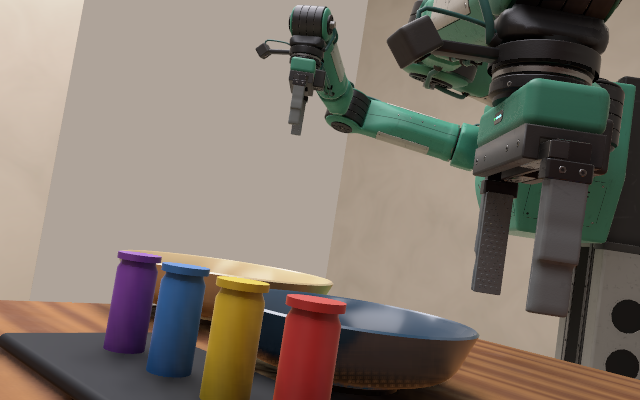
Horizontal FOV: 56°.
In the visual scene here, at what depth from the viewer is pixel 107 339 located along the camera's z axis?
38.4 cm

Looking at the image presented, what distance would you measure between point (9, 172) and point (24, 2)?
755mm

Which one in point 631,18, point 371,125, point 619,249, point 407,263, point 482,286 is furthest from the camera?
point 407,263

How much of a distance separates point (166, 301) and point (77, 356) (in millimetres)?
66

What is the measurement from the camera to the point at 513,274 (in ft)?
12.431

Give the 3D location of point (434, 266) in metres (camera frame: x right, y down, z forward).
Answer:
(0.792, 0.460, 4.200)

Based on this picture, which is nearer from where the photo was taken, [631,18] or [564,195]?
[564,195]

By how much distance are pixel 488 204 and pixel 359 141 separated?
4.446m

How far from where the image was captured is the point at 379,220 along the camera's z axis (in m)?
4.603

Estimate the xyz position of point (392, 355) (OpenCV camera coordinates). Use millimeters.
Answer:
(44, 95, 370)

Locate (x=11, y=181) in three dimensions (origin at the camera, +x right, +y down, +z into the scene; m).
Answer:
(-1.370, -0.082, 2.698)

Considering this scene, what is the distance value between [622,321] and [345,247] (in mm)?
3649

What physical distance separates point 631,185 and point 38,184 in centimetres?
247.2

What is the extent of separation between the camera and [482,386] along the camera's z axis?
506mm

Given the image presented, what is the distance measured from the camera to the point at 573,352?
1250mm

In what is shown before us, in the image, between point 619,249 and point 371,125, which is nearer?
point 619,249

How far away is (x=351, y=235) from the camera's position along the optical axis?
188.06 inches

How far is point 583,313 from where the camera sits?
122.6cm

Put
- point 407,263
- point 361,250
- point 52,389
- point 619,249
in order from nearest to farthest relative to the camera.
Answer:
point 52,389, point 619,249, point 407,263, point 361,250

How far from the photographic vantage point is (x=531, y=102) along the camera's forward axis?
0.345 meters

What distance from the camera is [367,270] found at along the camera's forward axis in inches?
181.50

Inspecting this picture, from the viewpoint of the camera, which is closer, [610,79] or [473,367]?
[473,367]

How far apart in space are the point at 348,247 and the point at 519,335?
153.2 centimetres
